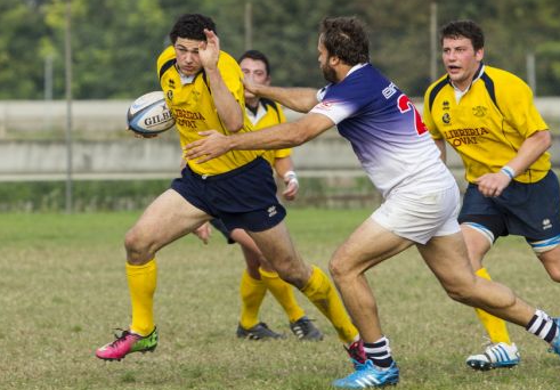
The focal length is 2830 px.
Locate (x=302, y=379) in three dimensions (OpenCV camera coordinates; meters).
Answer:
(0.13, 1.05, 16.08)

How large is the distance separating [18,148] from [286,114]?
226 inches

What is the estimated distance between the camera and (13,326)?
68.8ft

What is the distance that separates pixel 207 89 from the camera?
1658 centimetres

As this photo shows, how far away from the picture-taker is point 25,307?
76.4ft

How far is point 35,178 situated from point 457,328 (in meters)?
23.4

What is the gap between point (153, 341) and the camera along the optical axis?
1692 centimetres

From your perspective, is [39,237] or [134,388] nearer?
[134,388]

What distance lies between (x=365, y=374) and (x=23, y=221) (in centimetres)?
2556

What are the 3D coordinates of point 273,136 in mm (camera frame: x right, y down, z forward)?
(-35, -303, 14593)

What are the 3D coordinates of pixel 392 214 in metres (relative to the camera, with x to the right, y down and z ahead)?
(0.60, 0.11, 15.12)

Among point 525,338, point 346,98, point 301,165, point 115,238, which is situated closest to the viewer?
point 346,98

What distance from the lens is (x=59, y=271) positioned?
94.7 feet

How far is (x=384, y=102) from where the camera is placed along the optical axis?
15.1 m

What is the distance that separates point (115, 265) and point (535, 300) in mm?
7320

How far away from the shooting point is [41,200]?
1731 inches

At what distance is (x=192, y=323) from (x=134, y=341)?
482cm

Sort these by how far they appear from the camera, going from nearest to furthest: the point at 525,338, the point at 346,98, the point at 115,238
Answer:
1. the point at 346,98
2. the point at 525,338
3. the point at 115,238

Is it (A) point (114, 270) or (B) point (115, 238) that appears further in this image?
(B) point (115, 238)

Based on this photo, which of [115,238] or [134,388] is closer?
[134,388]

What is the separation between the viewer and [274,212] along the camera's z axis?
17127 mm

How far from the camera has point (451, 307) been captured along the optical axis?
75.2 feet

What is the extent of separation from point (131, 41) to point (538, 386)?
34.0 metres
